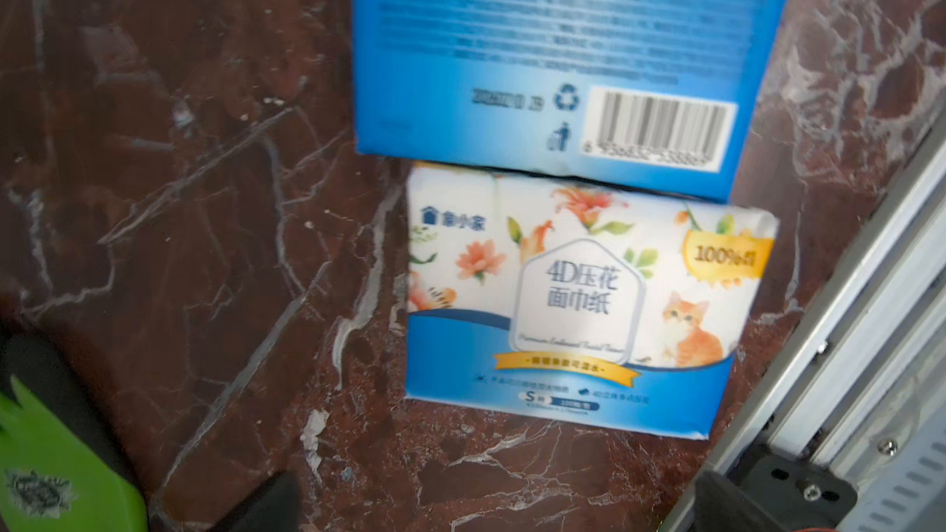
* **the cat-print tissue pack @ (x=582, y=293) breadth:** 8.6 cm.
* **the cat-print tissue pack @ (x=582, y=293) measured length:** 12.4 cm.
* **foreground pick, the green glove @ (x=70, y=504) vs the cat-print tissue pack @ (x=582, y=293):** The cat-print tissue pack.
